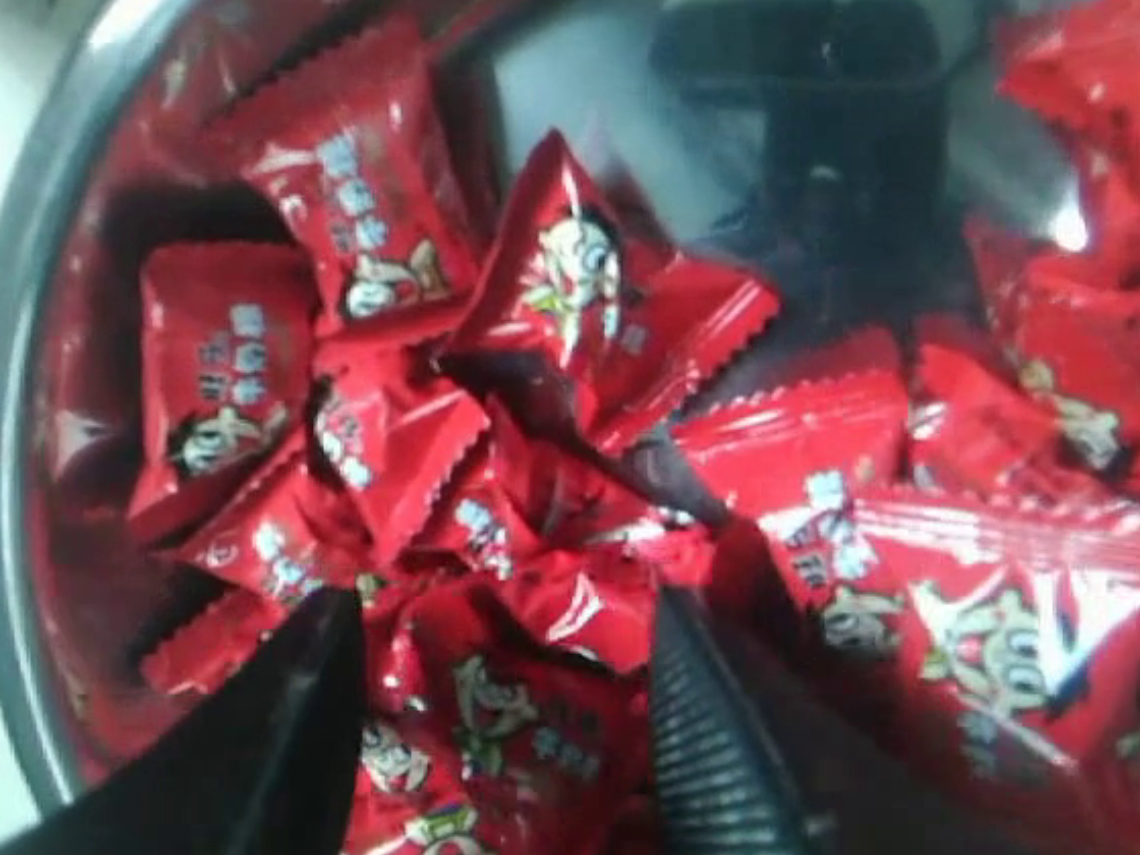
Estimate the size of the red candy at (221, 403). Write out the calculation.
Real size ≈ 3.6 cm
Edges: (216, 505), (230, 245)
Size in the image = √((230 - 216)² + (505 - 245)²) = 260 px
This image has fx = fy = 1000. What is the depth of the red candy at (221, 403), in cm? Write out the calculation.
Depth = focal length × real size / size in the image = 1000 × 3.6 / 260 = 13.8 cm
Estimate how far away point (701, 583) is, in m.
0.120
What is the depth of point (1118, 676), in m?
0.094
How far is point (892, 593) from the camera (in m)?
0.106
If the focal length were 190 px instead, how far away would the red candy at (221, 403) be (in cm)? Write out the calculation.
Depth = focal length × real size / size in the image = 190 × 3.6 / 260 = 2.6 cm
